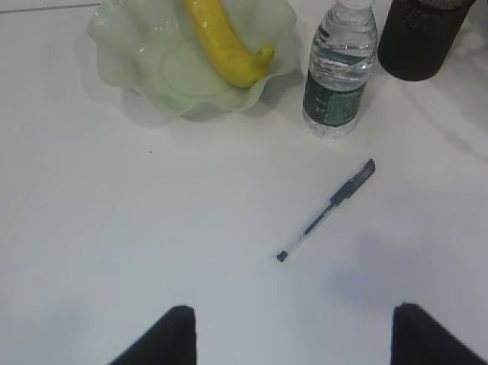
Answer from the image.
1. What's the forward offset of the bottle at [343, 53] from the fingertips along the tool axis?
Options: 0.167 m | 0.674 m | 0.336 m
0.336 m
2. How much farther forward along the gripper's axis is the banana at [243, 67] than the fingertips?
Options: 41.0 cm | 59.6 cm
41.0 cm
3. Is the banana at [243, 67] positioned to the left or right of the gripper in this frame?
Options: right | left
left
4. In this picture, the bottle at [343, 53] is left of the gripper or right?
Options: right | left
right
